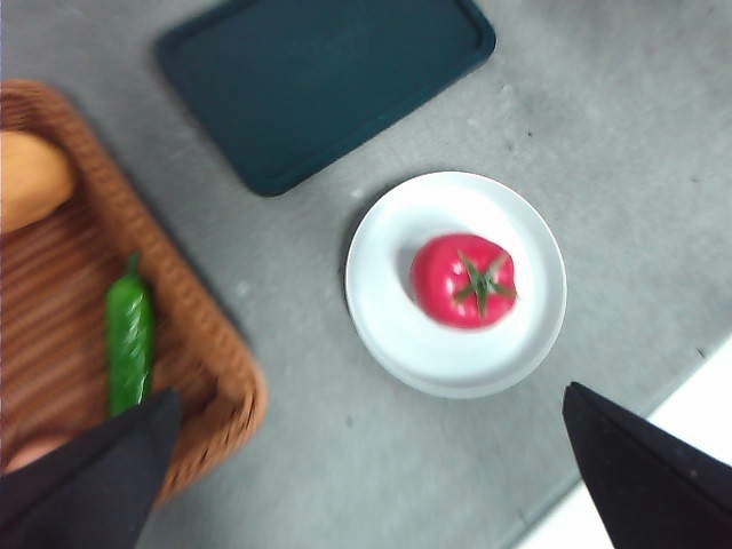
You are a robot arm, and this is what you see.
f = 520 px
[request] How wide must the gripper open to fit around the plate in m?
[reply] The span of the plate from edge to edge is 0.185 meters.
